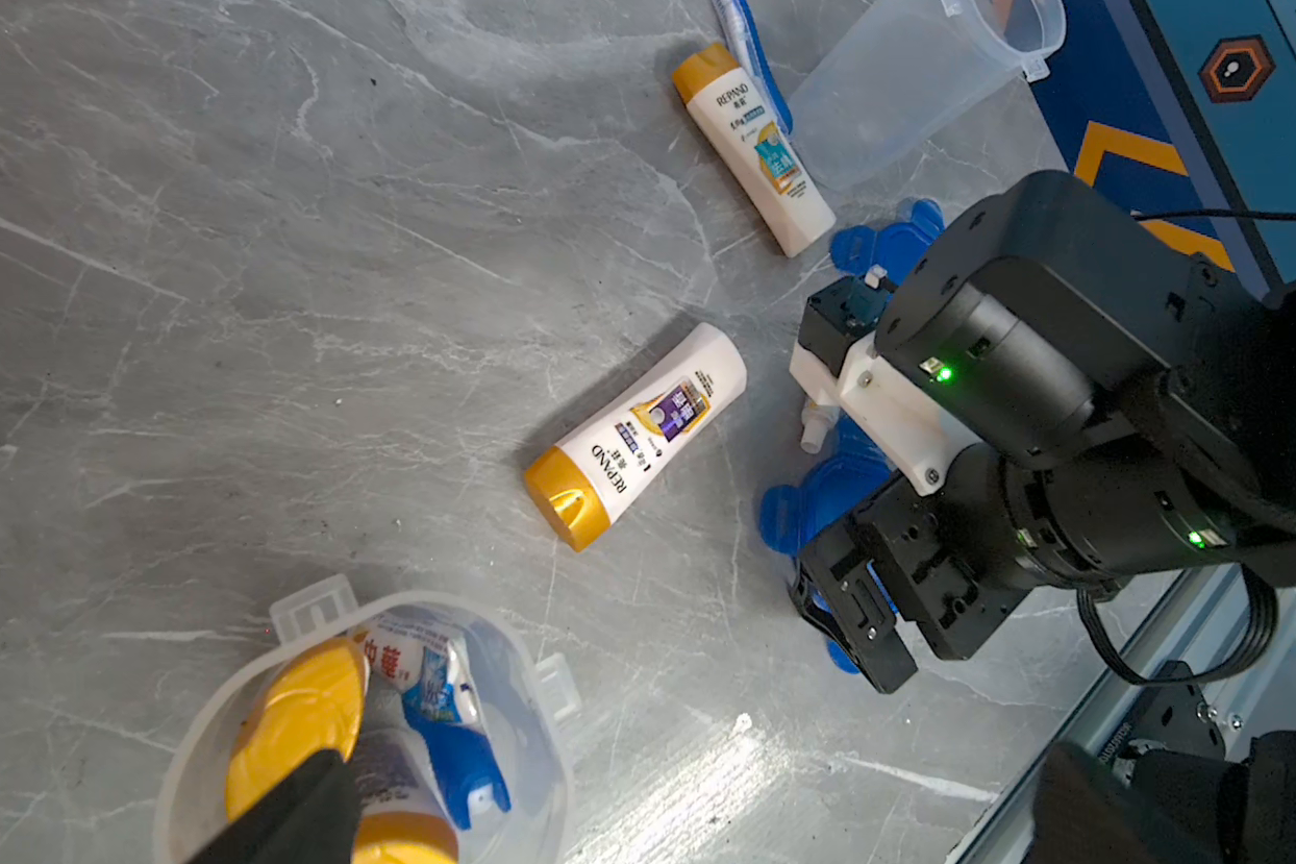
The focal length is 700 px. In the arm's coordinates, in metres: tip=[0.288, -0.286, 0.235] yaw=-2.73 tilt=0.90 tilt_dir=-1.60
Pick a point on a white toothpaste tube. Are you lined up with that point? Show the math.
White toothpaste tube: pixel (607, 461)
Where the gripper would land, going straight down: (499, 707)
Error right in the picture ≈ 0.057 m
Error up in the picture ≈ 0.085 m
Picture right, in the arm's axes = (cos(yaw), sin(yaw)) = (cos(-2.73), sin(-2.73)) = (-0.916, -0.400)
Picture up, in the arm's axes = (-sin(yaw), cos(yaw)) = (0.400, -0.916)
Move = error right × picture right + error up × picture up = 0.057 × (-0.916, -0.400) + 0.085 × (0.400, -0.916) = (-0.018, -0.101) m
Target = tip + move = (0.288, -0.286) + (-0.018, -0.101) = (0.270, -0.387) m
Distance to move = √((-0.018)² + (-0.101)²) = 0.103 m
Lined up (within 0.02 m)? 0.103 ≥ 0.02, so no
